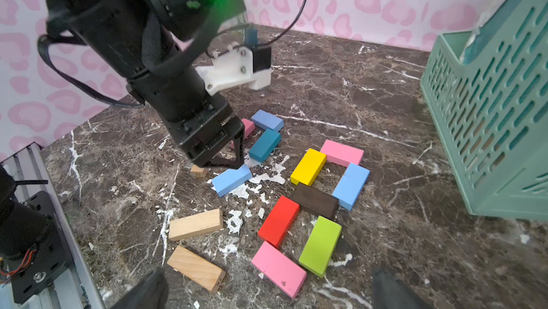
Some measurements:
L/R offset to the dark brown bar from the tips?
(A) right by 6 centimeters
(B) left by 6 centimeters
(A) right by 6 centimeters

By how much should the gripper move forward to bring its tips level with the dark brown bar?
(A) 25 centimeters
(B) 17 centimeters
(B) 17 centimeters

